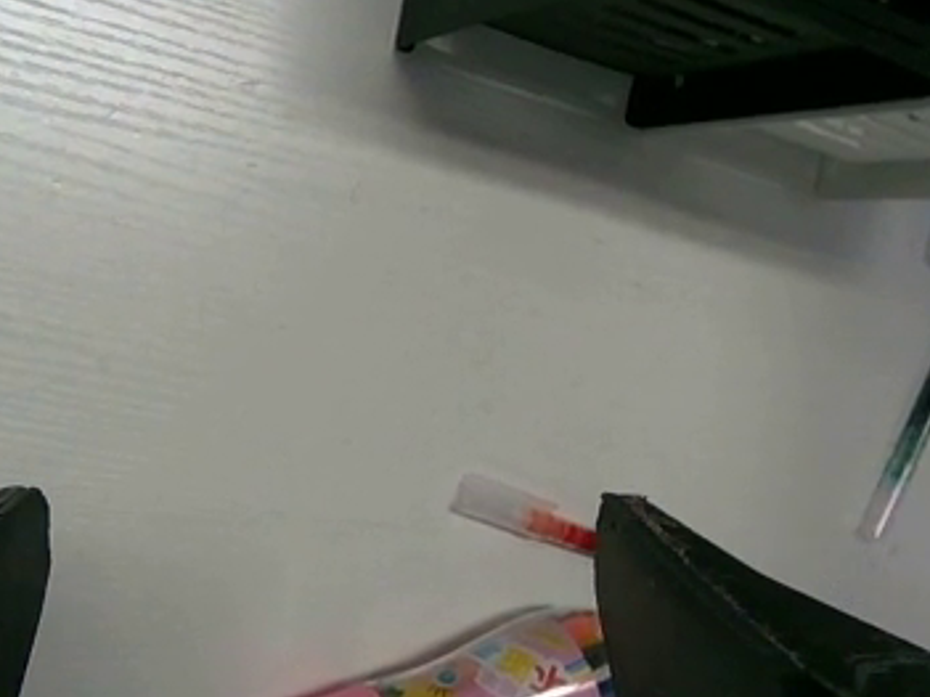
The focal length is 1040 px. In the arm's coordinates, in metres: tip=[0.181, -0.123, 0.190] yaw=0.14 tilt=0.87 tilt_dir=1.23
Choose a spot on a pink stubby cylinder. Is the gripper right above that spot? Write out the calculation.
Pink stubby cylinder: pixel (517, 695)
Where the gripper would land: (46, 382)
Error right in the picture ≈ 0.143 m
Error up in the picture ≈ -0.111 m
Picture right, in the arm's axes = (cos(yaw), sin(yaw)) = (cos(0.14), sin(0.14)) = (0.990, 0.140)
Picture up, in the arm's axes = (-sin(yaw), cos(yaw)) = (-0.140, 0.990)
Move = error right × picture right + error up × picture up = 0.143 × (0.990, 0.140) + (-0.111) × (-0.140, 0.990) = (0.157, -0.090) m
New position = tip + move = (0.181, -0.123) + (0.157, -0.090) = (0.338, -0.213) m
Length of the move = √(0.157² + (-0.090)²) = 0.181 m
Lined up (within 0.02 m)? 0.181 ≥ 0.02, so no
